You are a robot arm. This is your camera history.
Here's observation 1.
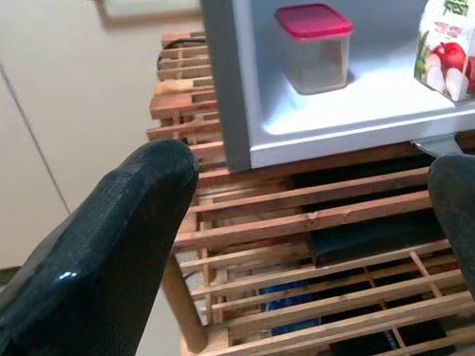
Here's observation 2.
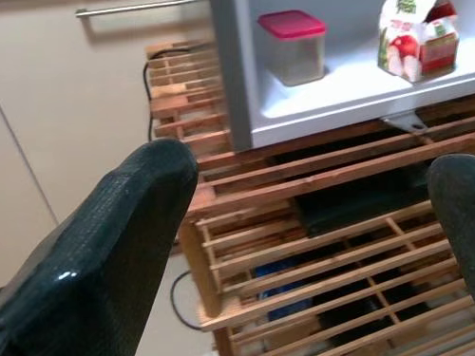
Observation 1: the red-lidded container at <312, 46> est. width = 2.8 inches
